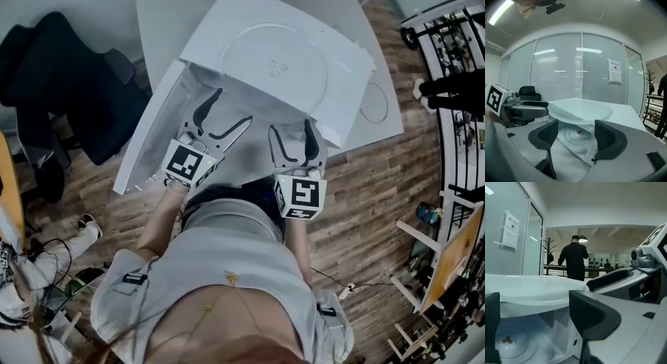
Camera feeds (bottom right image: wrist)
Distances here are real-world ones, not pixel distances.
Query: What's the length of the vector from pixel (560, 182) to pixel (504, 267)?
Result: 2.69 metres.
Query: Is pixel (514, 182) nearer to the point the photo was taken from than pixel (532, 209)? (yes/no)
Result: Yes.
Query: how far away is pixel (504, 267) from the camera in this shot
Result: 0.88 metres.
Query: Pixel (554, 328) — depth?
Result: 0.30 metres.
